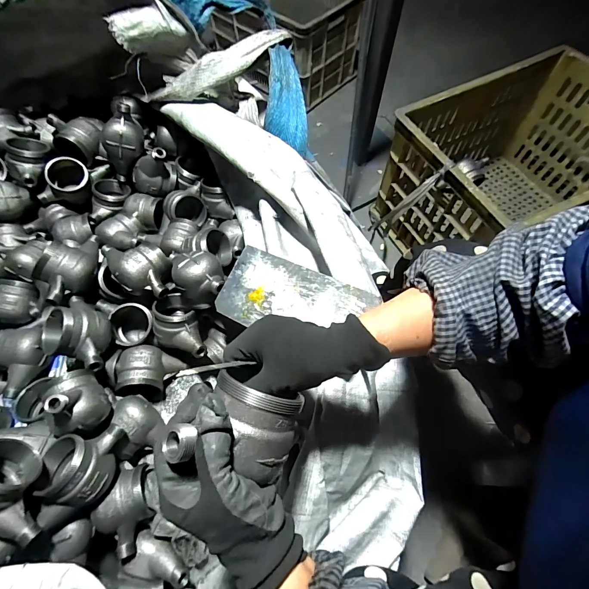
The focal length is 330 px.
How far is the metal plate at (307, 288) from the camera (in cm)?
49.9
